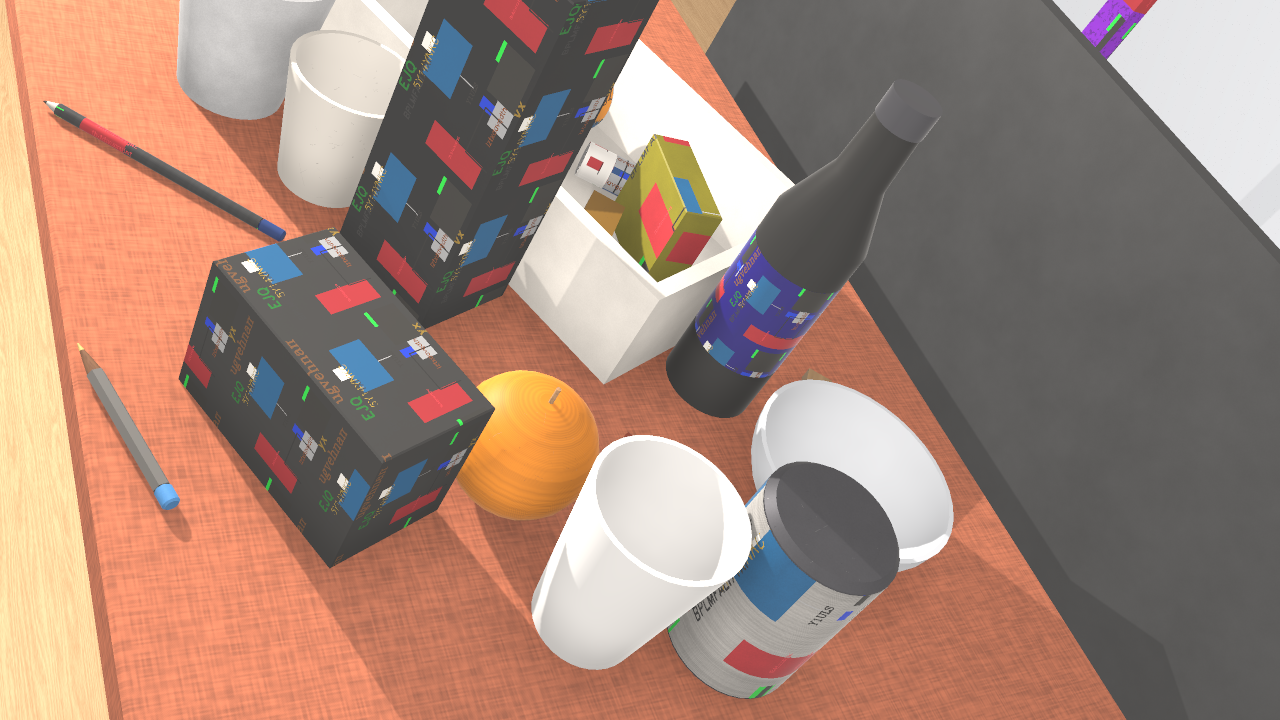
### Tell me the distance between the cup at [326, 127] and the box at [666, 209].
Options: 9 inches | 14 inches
9 inches

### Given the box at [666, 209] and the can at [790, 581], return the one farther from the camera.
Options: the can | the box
the box

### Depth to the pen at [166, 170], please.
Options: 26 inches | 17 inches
26 inches

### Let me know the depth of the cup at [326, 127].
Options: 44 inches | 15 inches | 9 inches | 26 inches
26 inches

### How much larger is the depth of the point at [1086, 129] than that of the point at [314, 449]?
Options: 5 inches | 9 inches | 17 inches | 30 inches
17 inches

